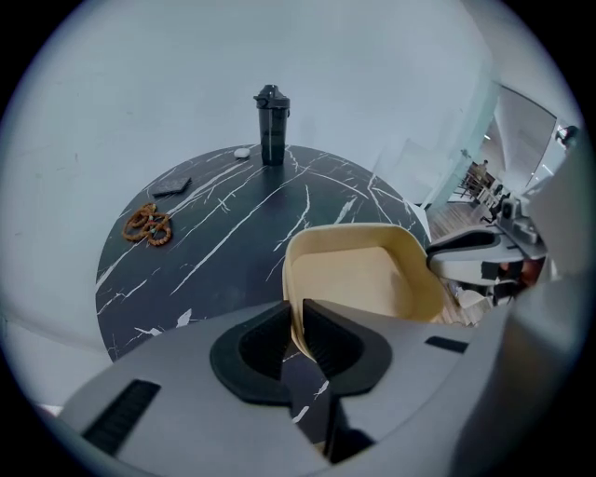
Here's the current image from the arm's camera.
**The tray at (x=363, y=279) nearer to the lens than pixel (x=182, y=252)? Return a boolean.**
True

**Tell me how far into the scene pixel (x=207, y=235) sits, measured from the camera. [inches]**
8.2 inches.

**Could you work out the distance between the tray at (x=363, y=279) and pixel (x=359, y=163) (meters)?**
1.084 meters.

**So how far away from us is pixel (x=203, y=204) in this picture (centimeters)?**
25.8 centimeters.

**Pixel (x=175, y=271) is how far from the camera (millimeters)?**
162 millimeters.

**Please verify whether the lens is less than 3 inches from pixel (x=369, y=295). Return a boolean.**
False

